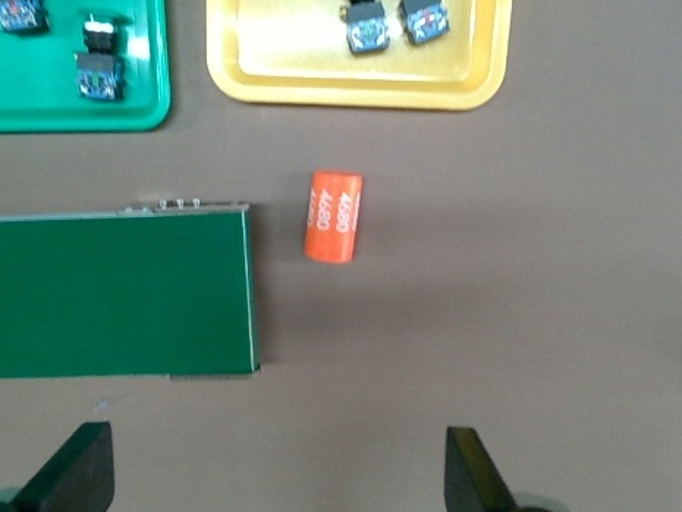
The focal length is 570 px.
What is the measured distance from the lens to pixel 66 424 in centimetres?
60.9

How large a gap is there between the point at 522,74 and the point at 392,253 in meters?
0.209

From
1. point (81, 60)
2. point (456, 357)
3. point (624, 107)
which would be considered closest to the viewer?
point (81, 60)

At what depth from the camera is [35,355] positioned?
1.680ft

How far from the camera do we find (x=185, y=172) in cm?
54.6

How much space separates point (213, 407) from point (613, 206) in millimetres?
457

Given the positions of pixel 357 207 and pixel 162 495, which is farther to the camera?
pixel 162 495

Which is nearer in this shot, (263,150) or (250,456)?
(263,150)

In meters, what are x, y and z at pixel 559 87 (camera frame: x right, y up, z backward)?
(0.205, 0.159, -0.532)

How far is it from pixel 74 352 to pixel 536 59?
1.655 feet

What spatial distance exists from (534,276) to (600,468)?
0.771 ft

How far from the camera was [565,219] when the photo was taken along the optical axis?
0.563m

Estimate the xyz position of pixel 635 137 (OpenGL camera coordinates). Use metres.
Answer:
(0.281, 0.114, -0.544)

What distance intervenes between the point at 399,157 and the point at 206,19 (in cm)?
22.2

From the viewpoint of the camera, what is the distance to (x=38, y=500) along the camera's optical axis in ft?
0.373

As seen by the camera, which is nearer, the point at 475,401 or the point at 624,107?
the point at 624,107

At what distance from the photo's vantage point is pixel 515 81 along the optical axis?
1.738ft

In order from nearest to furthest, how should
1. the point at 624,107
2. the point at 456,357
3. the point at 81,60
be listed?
the point at 81,60 → the point at 624,107 → the point at 456,357

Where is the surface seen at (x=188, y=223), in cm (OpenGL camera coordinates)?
(-13.2, 2.8, -48.7)

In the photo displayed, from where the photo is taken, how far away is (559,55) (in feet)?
1.721

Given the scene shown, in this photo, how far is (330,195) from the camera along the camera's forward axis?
1.691 ft

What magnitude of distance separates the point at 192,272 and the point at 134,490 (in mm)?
297

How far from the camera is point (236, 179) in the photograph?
54.8 centimetres
